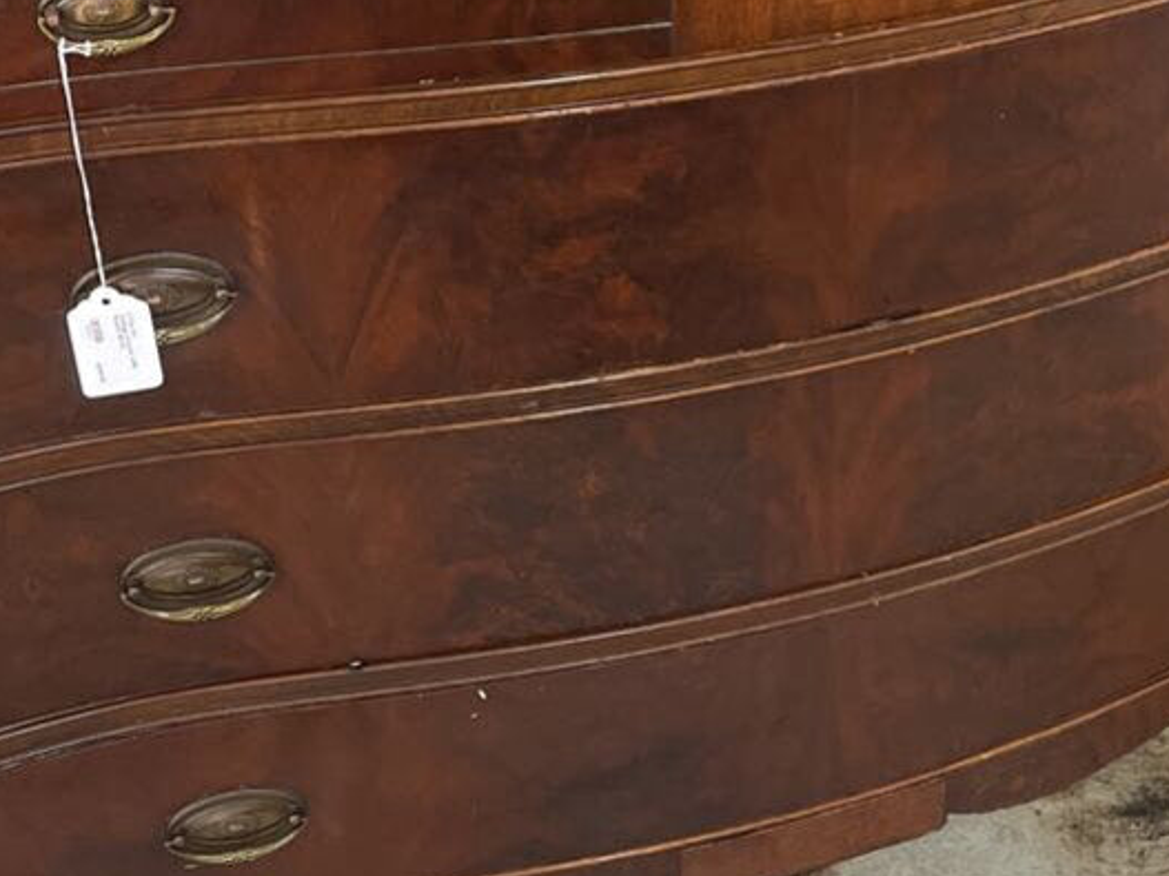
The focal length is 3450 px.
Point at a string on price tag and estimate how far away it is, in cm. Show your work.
Pixel: (103, 309)
Endpoints: (63, 41), (123, 391)
Size in the image = √((123 − 63)² + (391 − 41)²) = 355 px
Actual size ≈ 17.7 cm
Depth = focal length × actual size / size in the image = 3450 × 17.7 / 355 = 172.0 cm
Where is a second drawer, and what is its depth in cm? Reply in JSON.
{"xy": [664, 480], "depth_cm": 187.7}
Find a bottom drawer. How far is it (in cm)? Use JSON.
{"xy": [666, 712], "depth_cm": 196.8}
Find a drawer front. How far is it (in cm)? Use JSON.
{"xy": [657, 202], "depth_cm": 177.9}
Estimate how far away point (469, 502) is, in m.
1.847
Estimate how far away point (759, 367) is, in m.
1.859
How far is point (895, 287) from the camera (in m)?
1.868
